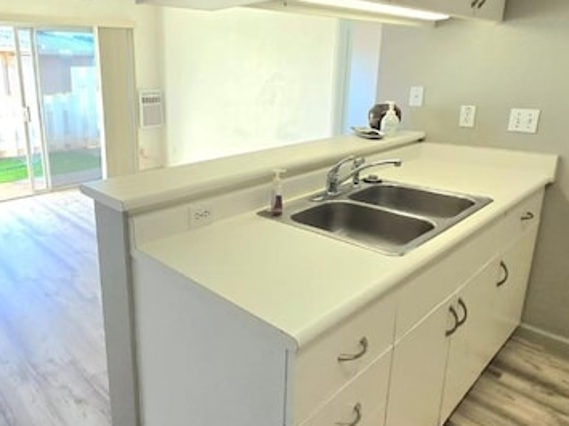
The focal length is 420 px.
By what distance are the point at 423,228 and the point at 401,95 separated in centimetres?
131

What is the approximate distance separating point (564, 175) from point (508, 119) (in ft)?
1.20

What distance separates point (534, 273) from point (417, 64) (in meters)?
1.29

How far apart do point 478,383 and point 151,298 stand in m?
1.70

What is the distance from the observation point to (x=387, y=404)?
1.38m

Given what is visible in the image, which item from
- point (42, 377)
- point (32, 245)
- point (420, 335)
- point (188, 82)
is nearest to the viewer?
point (420, 335)

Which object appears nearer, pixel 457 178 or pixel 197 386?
pixel 197 386

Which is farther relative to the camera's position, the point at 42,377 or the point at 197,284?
the point at 42,377

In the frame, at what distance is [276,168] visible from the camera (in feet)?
5.38

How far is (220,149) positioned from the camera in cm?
503

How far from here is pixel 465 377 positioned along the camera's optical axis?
2.01m

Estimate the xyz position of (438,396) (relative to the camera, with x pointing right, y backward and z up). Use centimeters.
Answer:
(53, -177, -66)

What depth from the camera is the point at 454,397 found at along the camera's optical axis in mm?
1955

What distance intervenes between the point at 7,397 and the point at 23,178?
498cm

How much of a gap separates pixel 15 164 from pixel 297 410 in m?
7.69

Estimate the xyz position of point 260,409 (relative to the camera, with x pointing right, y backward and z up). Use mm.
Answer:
(-71, -1040, -452)

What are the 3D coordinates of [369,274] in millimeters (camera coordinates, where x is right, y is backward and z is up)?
(201, -1182, -152)

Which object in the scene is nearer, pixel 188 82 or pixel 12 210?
pixel 12 210

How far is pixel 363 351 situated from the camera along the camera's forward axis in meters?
1.16

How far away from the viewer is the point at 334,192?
190 cm

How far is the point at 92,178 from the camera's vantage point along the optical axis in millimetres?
5438

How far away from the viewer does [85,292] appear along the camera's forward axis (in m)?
2.70

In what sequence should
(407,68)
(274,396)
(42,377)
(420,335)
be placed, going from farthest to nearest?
(407,68) > (42,377) > (420,335) > (274,396)
